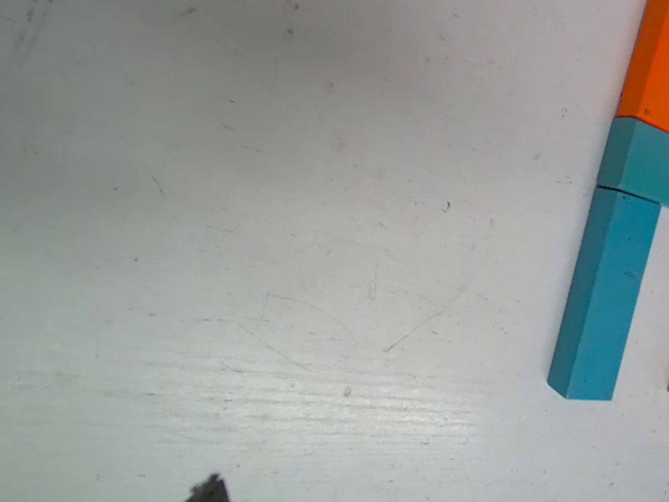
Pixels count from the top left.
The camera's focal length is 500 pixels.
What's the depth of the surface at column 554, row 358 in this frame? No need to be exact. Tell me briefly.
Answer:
Maybe 8 in.
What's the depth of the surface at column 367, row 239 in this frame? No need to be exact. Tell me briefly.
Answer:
Maybe 7 in.
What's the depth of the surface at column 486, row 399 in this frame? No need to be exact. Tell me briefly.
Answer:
Maybe 8 in.
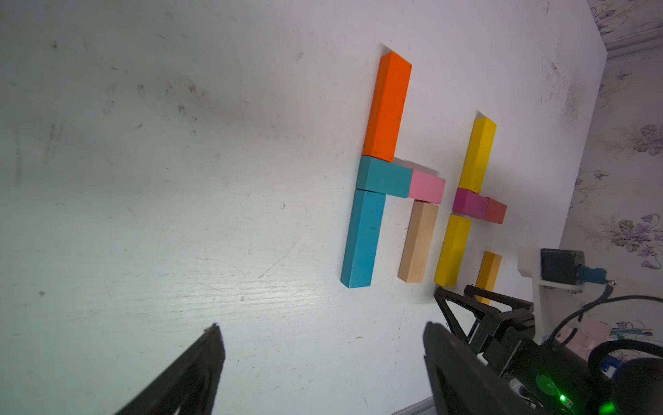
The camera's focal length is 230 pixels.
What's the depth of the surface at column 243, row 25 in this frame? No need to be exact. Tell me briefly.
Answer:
Maybe 6 in.
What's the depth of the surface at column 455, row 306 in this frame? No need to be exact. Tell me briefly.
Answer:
Maybe 14 in.
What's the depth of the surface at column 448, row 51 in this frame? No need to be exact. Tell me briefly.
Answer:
Maybe 10 in.
